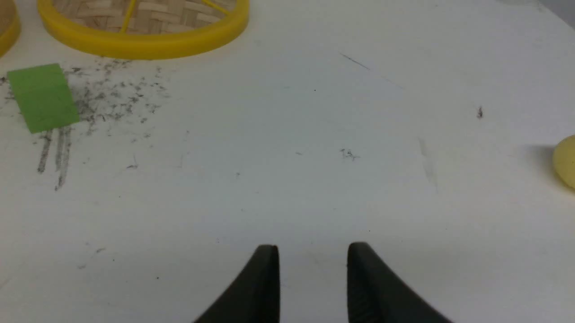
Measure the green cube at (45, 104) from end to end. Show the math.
Physical size ≈ 4.1 cm
Endpoints: (33, 66), (53, 128)
Apparent size = √((53 − 33)² + (128 − 66)²) = 65 px
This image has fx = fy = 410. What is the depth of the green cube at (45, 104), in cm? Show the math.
Distance from the camera = focal length × physical size ÷ apparent size = 410 × 4.1 ÷ 65 = 25.9 cm
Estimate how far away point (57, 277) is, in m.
0.21
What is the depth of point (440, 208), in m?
0.27
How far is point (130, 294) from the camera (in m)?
0.20
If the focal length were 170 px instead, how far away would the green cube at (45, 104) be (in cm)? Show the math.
Distance from the camera = focal length × physical size ÷ apparent size = 170 × 4.1 ÷ 65 = 10.7 cm
